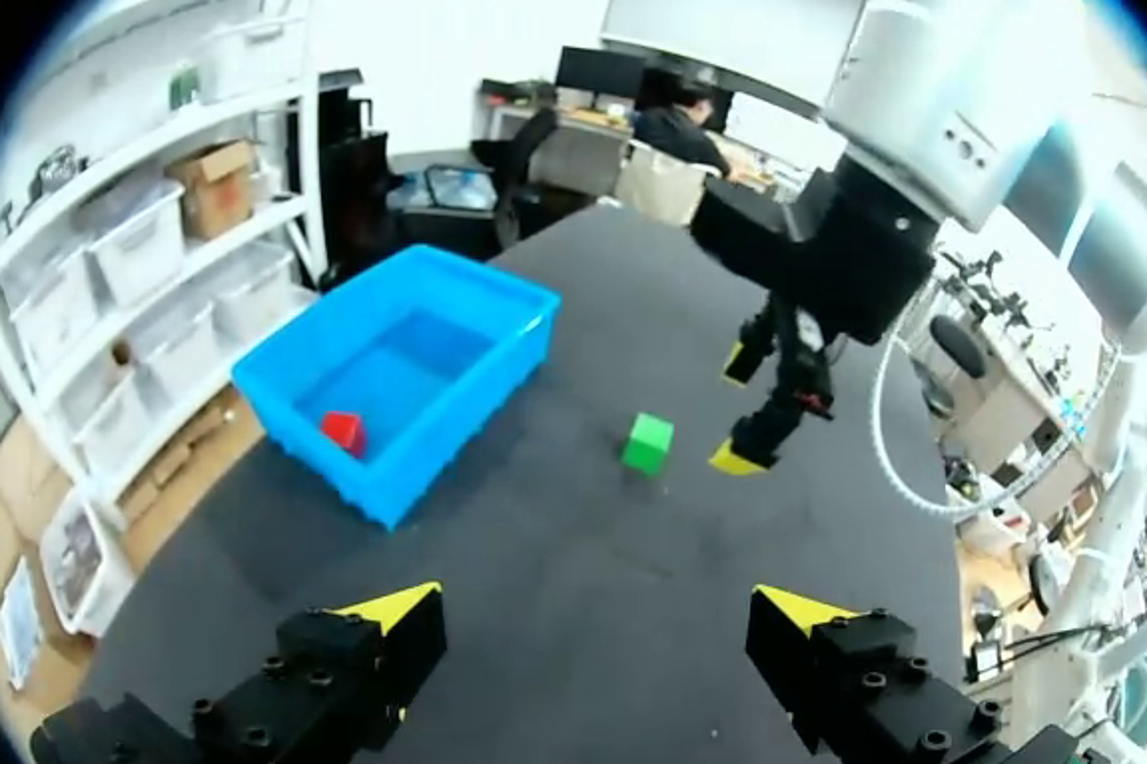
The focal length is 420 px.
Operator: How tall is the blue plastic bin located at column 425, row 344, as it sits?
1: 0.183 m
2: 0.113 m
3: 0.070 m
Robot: 3
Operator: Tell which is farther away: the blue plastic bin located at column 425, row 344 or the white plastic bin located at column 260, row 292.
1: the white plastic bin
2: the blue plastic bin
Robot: 1
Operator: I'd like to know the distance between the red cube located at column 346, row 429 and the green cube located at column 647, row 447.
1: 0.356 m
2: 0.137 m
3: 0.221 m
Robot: 3
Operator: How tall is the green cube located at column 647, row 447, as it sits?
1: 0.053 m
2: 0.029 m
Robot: 2
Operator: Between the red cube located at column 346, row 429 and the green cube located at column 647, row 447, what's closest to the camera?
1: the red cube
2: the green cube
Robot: 1
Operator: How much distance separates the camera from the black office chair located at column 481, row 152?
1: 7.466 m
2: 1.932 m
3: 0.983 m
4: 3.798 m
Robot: 2
